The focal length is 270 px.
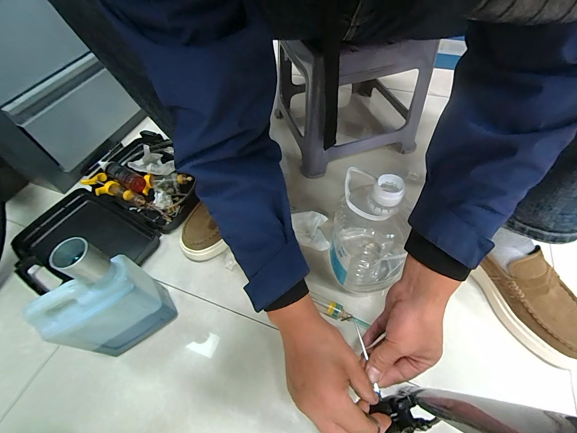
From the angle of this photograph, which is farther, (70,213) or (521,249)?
(70,213)

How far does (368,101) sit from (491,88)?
0.63 metres

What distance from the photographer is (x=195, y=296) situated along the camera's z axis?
19.89 inches

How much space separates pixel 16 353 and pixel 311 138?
65.9cm

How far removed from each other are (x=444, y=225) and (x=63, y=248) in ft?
1.41

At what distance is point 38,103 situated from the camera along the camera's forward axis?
549 mm

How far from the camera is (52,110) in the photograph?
569 mm

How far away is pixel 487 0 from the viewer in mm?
119

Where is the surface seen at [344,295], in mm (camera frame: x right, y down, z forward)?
(99, 141, 482)

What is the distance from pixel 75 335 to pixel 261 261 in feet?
0.88

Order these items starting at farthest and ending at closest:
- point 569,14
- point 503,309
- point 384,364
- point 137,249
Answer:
point 137,249
point 503,309
point 384,364
point 569,14

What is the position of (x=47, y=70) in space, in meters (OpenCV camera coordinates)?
(-0.490, -0.296, 0.550)

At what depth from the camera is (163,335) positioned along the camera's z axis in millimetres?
468

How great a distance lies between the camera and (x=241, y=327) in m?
0.47

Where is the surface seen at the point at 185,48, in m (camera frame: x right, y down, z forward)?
(-0.082, -0.133, 0.215)

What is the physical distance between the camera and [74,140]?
2.039 feet

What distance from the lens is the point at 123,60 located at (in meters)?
0.29

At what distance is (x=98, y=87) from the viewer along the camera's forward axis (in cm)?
64.9

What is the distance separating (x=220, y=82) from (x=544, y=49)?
26.4cm

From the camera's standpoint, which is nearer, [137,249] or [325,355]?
[325,355]

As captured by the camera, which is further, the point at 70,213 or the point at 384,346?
the point at 70,213

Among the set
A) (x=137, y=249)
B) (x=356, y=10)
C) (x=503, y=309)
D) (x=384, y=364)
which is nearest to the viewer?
(x=384, y=364)

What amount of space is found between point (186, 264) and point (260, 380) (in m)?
0.26
